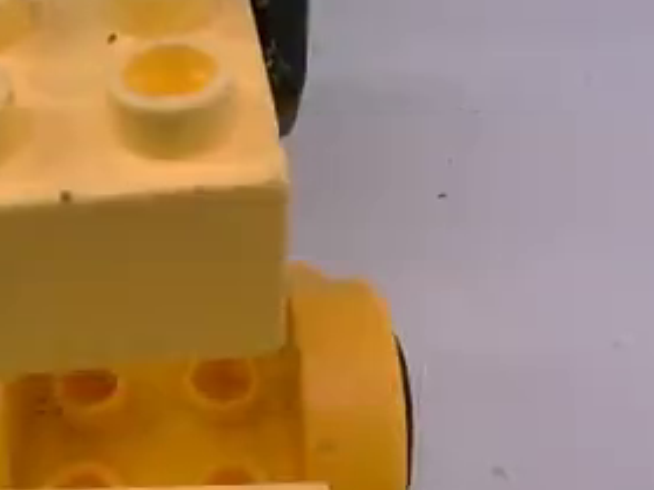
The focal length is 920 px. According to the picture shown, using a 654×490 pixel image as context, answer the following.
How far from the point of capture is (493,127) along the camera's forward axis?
19.7cm

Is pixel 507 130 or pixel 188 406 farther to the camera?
pixel 507 130

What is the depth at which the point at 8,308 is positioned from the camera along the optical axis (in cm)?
6.9

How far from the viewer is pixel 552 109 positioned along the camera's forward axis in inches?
8.02

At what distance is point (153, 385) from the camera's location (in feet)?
0.358

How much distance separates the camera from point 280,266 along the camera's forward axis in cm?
7.2

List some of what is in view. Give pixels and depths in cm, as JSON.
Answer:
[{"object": "wheeled chassis", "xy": [355, 406], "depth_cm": 10.1}]

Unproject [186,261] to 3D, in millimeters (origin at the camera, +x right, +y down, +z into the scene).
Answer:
(-11, 1, 70)

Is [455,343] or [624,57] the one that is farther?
[624,57]

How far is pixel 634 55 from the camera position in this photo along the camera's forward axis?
0.730ft

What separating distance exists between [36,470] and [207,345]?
1.46 inches

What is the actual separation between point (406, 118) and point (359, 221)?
0.035 meters

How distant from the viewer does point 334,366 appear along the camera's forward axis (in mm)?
103

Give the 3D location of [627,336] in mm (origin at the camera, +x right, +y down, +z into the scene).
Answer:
(48, 15, 158)

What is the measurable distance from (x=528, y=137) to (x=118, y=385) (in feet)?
0.381

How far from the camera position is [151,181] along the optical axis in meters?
0.066

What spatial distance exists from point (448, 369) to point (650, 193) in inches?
2.45

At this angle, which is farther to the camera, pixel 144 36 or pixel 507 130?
pixel 507 130
